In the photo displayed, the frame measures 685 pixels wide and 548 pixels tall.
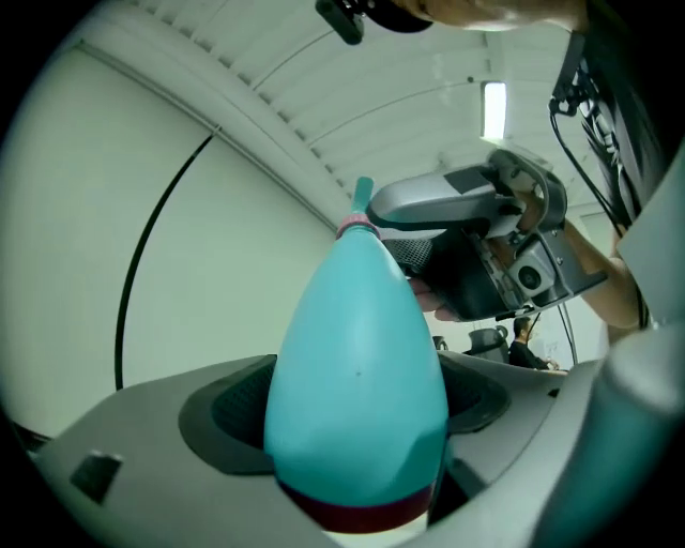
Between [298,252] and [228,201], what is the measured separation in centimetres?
72.7

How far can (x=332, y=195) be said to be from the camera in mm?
1793

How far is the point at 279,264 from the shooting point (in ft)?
4.124

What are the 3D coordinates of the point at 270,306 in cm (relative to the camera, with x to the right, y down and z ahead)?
(-56.0, 23.0, 110.1)

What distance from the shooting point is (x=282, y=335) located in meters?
1.134

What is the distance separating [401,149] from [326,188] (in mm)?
921

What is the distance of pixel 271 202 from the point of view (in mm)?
1269

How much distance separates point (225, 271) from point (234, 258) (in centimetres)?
11.1

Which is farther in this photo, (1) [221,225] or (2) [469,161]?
(2) [469,161]

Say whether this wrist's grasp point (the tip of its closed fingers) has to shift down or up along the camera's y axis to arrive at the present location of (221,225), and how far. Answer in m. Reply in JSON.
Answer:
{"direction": "up", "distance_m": 0.373}

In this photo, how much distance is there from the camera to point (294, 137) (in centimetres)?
121.6

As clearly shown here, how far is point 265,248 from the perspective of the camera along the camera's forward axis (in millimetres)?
1160

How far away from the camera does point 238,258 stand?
0.944 meters

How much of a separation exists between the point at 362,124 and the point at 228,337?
198.2cm

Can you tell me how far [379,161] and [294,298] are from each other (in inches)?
66.03

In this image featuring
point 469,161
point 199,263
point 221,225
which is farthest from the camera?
point 469,161

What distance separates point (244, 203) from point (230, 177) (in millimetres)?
235

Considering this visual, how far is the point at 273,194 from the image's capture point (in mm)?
1300

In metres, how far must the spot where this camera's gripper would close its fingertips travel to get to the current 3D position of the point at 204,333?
0.994

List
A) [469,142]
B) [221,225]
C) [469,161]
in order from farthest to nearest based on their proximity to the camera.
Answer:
[469,161] > [469,142] > [221,225]

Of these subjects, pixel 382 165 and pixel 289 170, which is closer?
pixel 289 170

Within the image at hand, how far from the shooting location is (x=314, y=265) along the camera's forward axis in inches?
65.42

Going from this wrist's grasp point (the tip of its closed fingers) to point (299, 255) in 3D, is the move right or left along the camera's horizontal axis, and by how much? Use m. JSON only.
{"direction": "left", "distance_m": 0.463}

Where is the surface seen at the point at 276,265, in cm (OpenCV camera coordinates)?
(-56.2, -7.2, 122.7)

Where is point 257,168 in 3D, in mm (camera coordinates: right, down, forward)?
(-783, -930, 1157)

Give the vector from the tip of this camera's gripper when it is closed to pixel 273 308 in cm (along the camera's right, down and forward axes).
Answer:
(-55.2, 19.6, 101.0)

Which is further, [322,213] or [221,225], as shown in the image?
[322,213]
